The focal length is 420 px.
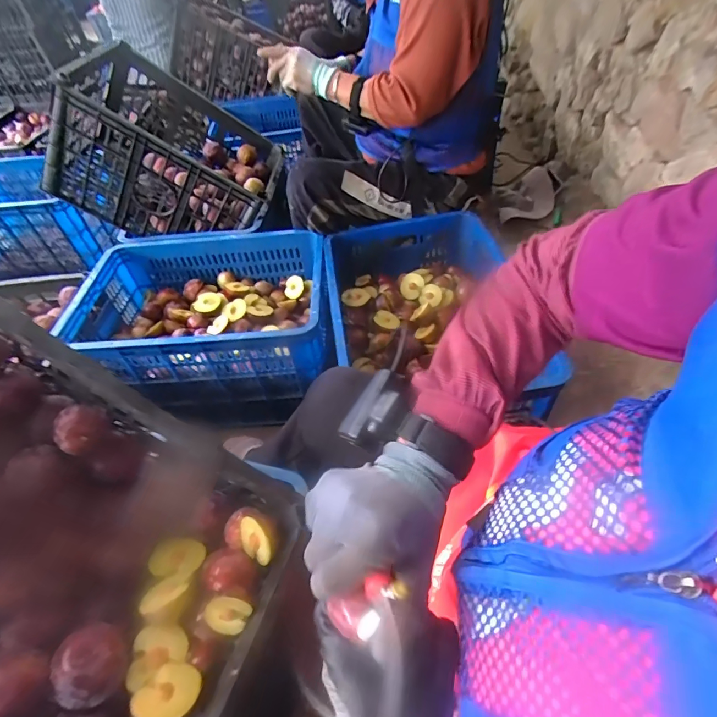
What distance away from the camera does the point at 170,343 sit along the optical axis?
0.823 meters

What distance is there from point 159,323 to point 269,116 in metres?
1.225

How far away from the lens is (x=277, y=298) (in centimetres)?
109.5

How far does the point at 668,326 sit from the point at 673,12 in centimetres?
101.1

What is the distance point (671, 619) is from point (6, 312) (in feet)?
1.908

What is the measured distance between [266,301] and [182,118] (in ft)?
1.962

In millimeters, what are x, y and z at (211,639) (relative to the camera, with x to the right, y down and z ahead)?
(-161, 308, 464)

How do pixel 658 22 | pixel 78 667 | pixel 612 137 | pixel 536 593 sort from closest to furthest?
pixel 536 593 → pixel 78 667 → pixel 658 22 → pixel 612 137

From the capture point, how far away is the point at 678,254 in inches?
9.07

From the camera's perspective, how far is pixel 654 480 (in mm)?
198

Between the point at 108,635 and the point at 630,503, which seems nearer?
the point at 630,503

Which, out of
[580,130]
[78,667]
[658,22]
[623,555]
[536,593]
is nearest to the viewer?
[623,555]

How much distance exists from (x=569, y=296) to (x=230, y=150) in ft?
3.893

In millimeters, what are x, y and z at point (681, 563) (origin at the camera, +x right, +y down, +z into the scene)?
(125, 79, 164)

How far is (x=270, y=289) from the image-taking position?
1.099 metres

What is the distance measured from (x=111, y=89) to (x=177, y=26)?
65.6cm

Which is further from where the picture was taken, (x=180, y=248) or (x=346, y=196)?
(x=180, y=248)

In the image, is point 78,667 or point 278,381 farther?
point 278,381

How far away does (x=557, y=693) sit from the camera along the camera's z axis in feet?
0.635

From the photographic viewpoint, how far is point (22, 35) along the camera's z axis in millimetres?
1688

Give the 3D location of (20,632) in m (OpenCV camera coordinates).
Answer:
(-0.364, 0.295, 0.455)

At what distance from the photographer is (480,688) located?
23.4 centimetres

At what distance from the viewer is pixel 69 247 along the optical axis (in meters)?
1.411
